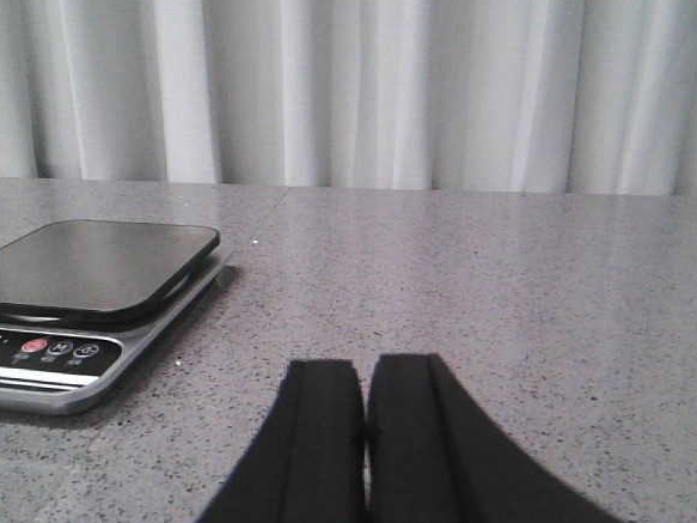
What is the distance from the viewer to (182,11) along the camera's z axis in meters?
0.668

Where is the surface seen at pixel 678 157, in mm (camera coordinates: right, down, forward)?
(392, -124, 699)

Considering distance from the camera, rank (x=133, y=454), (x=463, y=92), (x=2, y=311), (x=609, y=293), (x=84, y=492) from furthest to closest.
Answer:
(x=463, y=92) > (x=609, y=293) > (x=2, y=311) > (x=133, y=454) > (x=84, y=492)

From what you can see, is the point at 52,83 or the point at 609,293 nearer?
the point at 609,293

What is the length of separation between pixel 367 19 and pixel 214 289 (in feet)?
1.315

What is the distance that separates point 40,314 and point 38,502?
12.0 cm

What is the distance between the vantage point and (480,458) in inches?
2.91

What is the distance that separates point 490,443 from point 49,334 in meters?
0.309

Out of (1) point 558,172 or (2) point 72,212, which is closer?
(2) point 72,212

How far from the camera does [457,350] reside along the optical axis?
0.363m

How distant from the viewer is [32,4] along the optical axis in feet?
2.314

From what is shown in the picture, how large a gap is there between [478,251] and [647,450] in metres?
0.259

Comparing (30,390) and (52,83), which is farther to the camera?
(52,83)

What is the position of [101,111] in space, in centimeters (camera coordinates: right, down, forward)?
(-30.3, -18.3, 72.2)

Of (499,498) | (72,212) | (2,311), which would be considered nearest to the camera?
(499,498)

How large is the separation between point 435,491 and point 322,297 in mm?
357

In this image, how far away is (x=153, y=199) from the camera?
0.663 metres

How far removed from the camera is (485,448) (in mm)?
76

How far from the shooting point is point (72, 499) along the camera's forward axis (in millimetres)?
249

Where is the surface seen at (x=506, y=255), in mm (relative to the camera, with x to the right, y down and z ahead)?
(137, -5, 511)

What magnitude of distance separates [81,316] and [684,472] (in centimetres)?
31.0

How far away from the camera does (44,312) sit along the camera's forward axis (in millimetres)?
333

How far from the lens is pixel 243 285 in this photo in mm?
447
